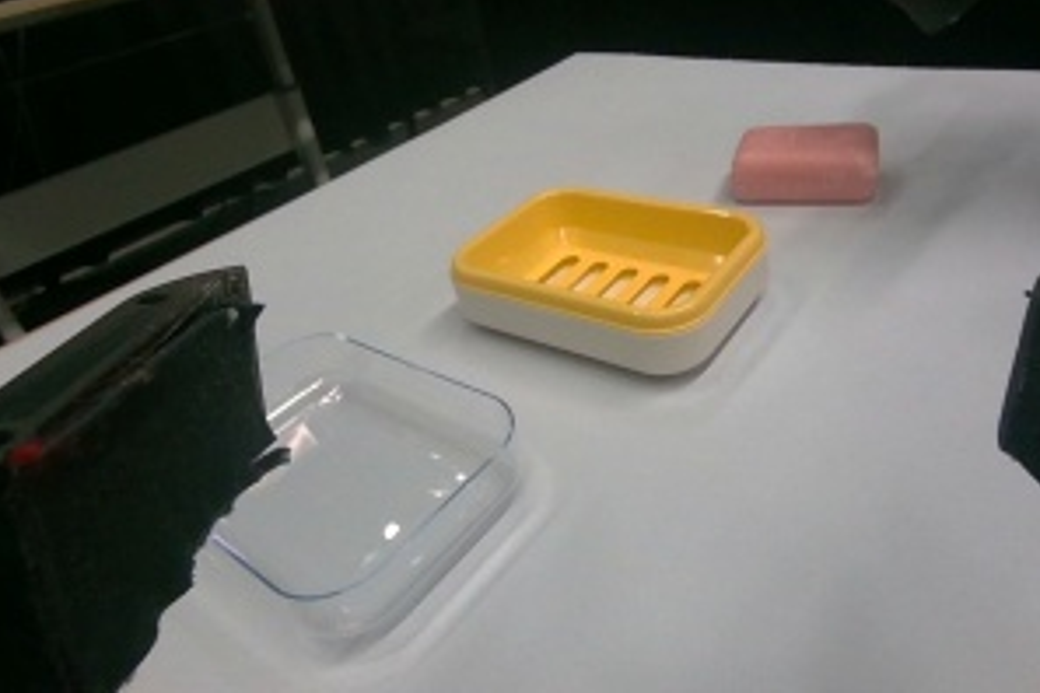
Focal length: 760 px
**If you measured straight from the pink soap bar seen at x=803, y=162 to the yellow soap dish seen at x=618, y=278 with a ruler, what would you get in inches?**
5.0 inches.

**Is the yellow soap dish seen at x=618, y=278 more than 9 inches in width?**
No.

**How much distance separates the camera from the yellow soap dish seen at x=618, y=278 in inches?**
14.6 inches.

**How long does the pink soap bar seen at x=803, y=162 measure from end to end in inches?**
2.9 inches.

